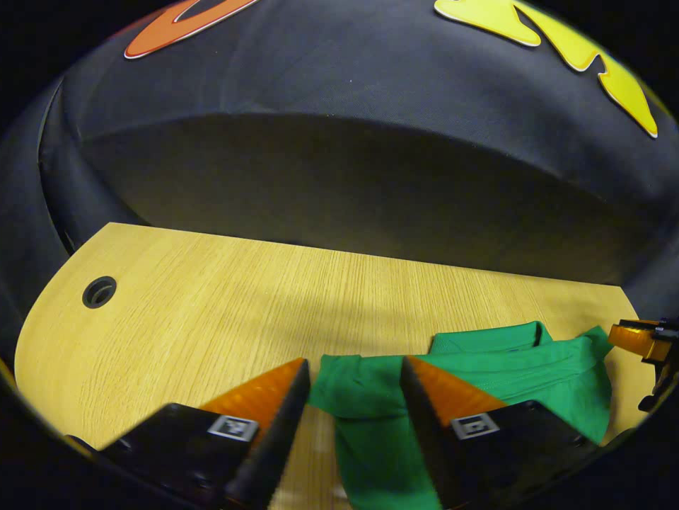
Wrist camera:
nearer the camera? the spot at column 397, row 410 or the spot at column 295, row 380 the spot at column 295, row 380
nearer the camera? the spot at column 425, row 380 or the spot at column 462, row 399 the spot at column 462, row 399
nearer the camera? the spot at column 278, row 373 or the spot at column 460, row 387 the spot at column 460, row 387
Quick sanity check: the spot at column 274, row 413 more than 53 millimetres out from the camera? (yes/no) yes
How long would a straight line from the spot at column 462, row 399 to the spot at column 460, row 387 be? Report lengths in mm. 12 millimetres
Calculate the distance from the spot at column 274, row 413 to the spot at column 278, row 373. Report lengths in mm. 39 millimetres
